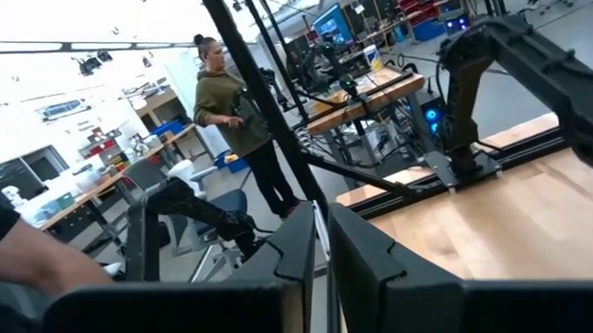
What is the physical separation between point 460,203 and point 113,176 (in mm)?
4076

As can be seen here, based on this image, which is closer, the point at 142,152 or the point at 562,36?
the point at 562,36

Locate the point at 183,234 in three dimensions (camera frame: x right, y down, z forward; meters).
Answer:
(-0.792, 0.479, 2.175)

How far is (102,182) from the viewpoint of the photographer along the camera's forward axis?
3.723m

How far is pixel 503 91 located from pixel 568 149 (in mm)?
3235

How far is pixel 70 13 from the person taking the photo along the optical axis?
11.112 feet

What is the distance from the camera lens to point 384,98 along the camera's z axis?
200.3cm

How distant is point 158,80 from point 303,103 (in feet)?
12.926

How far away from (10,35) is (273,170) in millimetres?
2710

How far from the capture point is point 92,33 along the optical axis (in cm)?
361.6

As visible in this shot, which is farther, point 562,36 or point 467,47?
point 562,36

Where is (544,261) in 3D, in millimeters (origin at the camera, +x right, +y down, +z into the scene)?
(386, 148, 482)

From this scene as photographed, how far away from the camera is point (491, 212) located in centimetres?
62.7

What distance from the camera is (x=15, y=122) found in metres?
3.861

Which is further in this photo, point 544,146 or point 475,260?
point 544,146

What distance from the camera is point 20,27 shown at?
289.9cm

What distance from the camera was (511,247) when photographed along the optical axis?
0.533 meters

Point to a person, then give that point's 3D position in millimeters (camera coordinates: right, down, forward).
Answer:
(229, 89), at (-526, -604, 2438)
